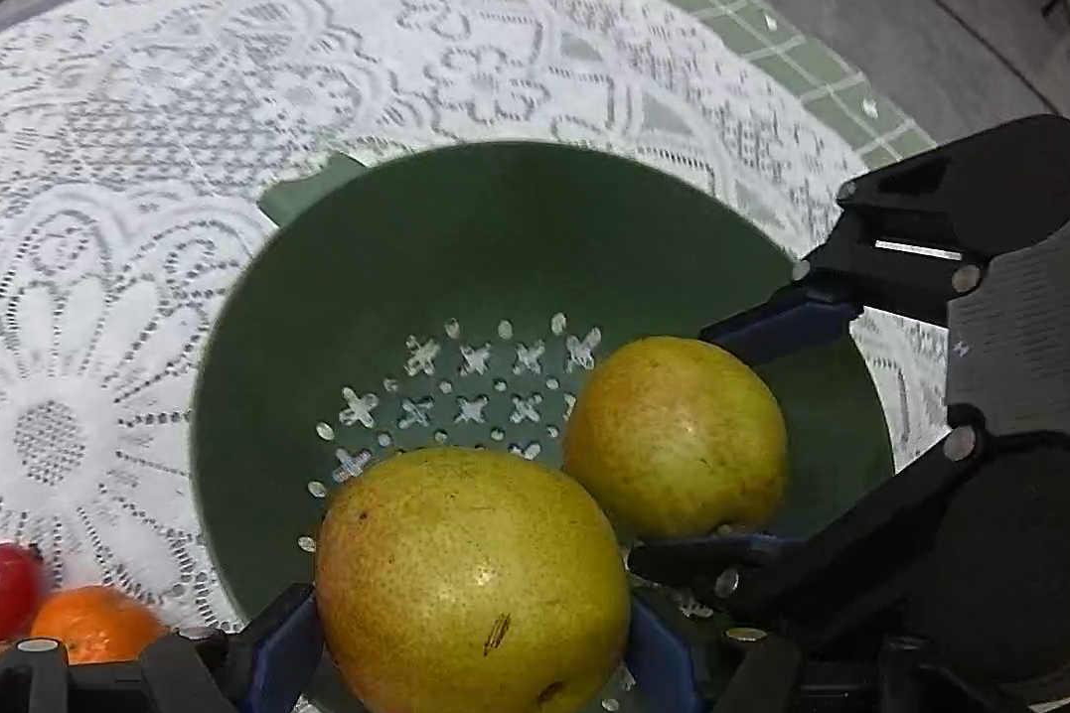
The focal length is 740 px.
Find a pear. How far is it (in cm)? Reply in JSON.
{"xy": [472, 588], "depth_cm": 11.9}
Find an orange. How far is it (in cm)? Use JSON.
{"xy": [96, 624], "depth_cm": 18.9}
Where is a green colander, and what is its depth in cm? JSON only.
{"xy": [433, 297], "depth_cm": 26.5}
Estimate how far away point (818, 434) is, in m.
0.223
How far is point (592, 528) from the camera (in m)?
0.133
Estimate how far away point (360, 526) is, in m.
0.132
